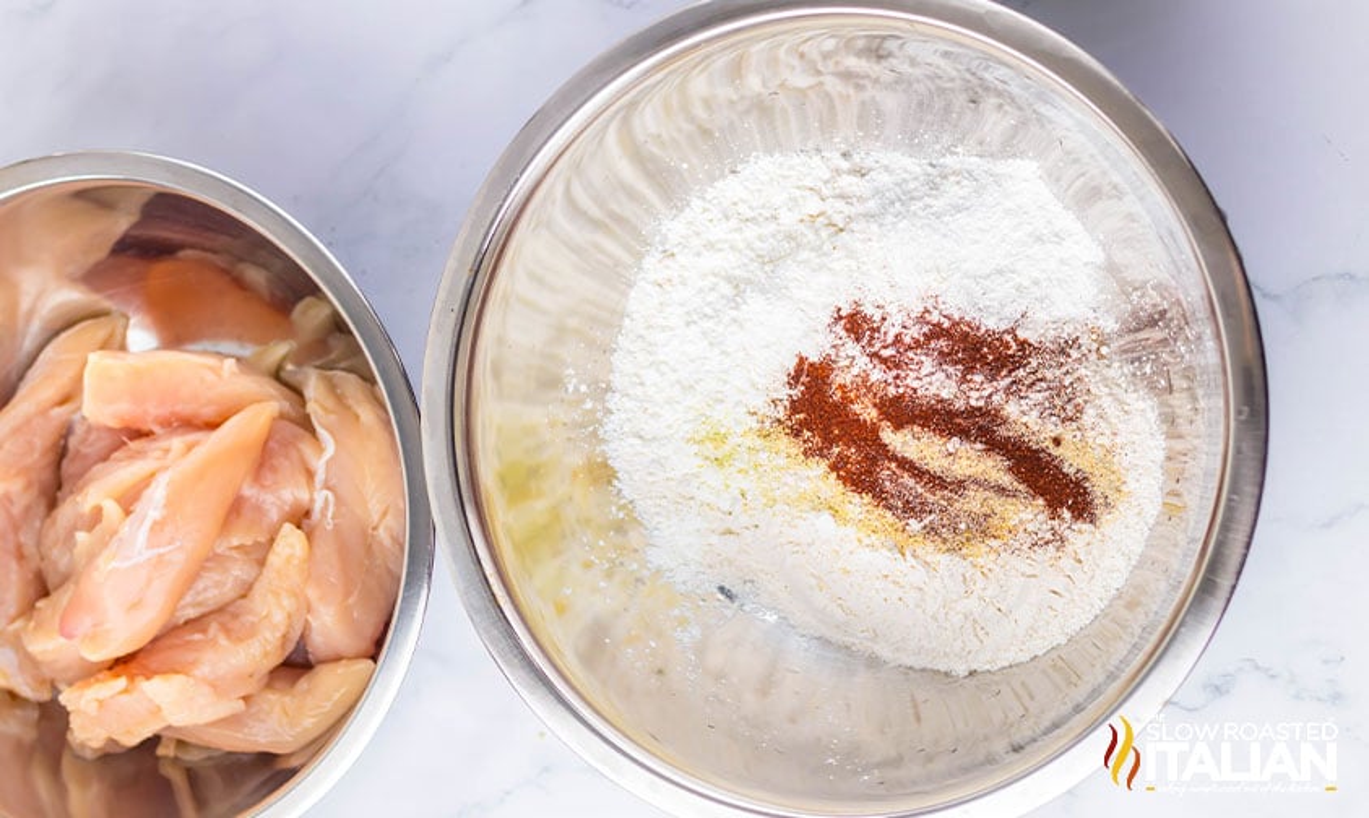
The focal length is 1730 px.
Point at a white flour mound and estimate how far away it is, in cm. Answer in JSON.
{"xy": [777, 314], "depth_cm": 63.2}
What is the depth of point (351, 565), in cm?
64.8
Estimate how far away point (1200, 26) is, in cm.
65.2
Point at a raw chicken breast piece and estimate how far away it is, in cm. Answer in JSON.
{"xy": [351, 516], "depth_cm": 64.9}
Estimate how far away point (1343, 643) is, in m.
0.67
